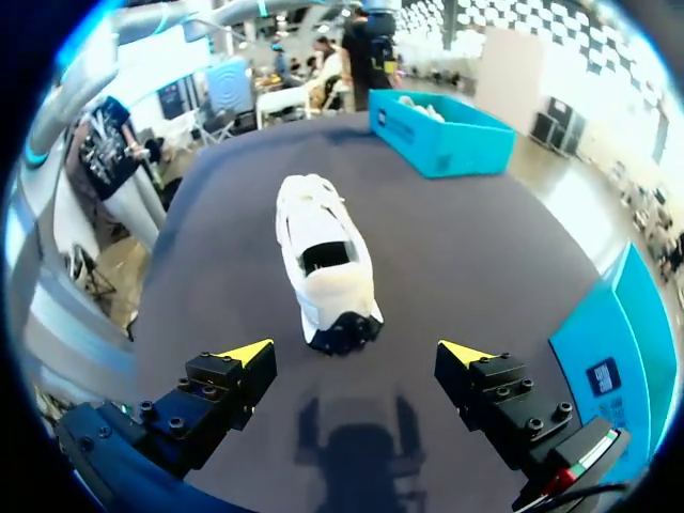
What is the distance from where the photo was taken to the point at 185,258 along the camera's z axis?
33.1cm

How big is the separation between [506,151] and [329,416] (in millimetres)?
693

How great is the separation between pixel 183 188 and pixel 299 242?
55.3 centimetres

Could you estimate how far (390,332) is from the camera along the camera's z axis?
26.2 centimetres

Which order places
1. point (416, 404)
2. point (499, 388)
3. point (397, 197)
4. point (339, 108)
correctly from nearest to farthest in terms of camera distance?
point (499, 388)
point (416, 404)
point (397, 197)
point (339, 108)

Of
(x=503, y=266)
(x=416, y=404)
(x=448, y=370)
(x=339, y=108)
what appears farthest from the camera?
(x=339, y=108)

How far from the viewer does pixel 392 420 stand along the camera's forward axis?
197mm

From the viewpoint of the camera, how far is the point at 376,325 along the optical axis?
0.251 m

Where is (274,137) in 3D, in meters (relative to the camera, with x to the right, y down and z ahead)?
(-0.287, -0.435, 0.655)

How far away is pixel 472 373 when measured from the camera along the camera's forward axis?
7.0 cm

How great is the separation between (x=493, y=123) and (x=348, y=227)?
60.0cm

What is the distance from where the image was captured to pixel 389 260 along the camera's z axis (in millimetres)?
330

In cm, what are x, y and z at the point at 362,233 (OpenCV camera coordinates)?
(1.0, -4.8, 36.4)

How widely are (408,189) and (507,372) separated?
430 millimetres

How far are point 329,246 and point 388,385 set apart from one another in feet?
0.545

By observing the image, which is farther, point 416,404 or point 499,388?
point 416,404

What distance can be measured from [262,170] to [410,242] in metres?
0.414

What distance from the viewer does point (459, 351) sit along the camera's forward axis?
9.1cm

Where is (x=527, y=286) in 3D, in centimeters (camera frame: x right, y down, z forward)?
(28.6, 4.1, 29.7)

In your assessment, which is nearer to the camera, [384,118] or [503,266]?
[503,266]

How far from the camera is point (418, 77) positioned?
5203 mm

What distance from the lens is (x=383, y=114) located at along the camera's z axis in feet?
1.792
